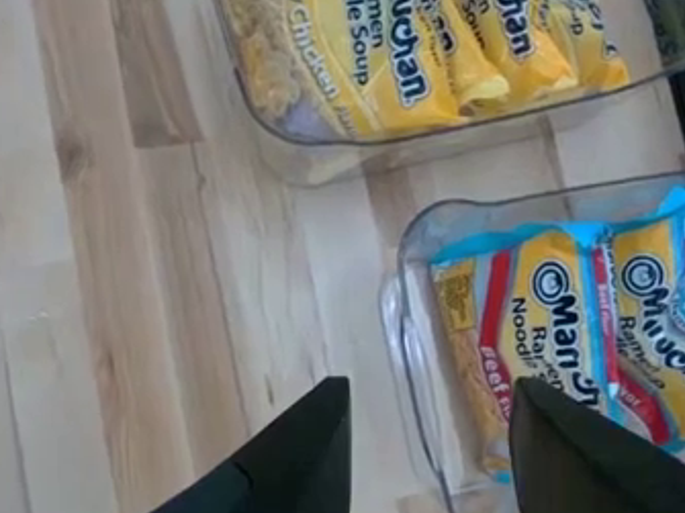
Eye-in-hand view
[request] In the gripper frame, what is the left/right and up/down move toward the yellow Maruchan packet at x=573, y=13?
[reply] 9.7 cm to the right, 7.3 cm up
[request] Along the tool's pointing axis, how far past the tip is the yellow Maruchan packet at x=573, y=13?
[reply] 28.6 cm
